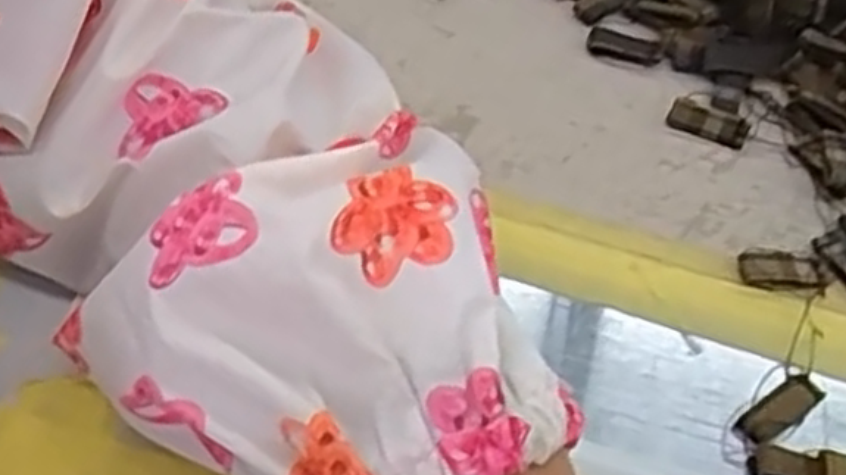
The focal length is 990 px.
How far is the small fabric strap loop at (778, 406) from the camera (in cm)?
27.9
